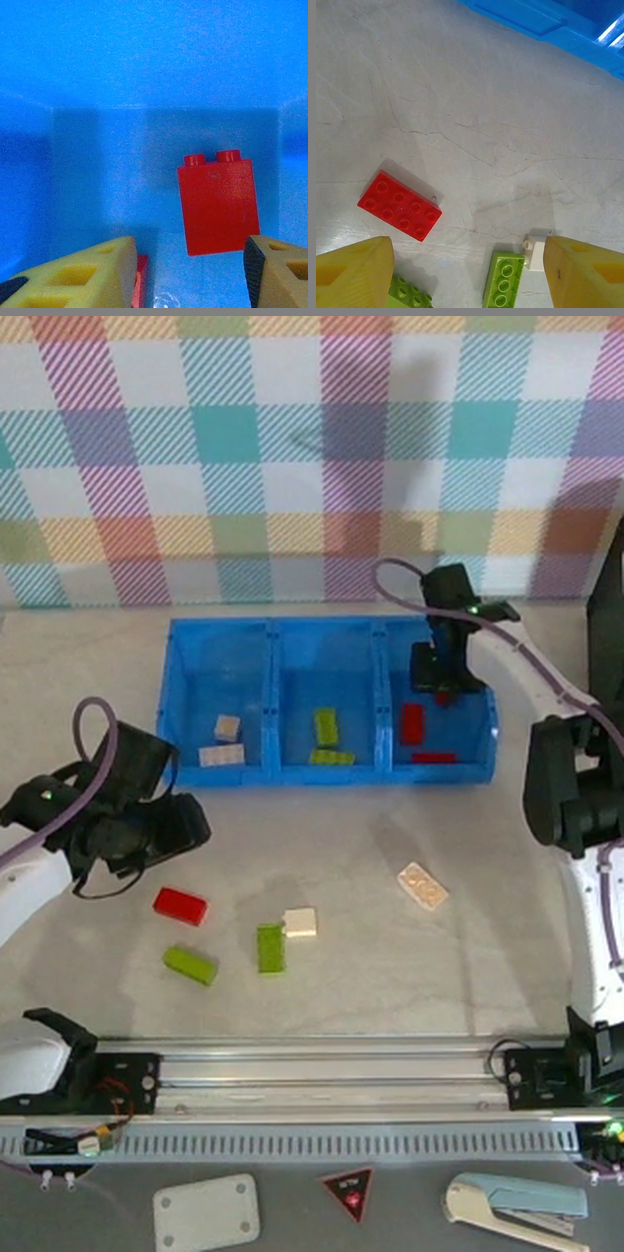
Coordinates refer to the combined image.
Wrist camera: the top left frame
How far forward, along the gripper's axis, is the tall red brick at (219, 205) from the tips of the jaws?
Something like 0.019 meters.
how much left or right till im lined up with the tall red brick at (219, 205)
About 0.012 meters to the right, I think.
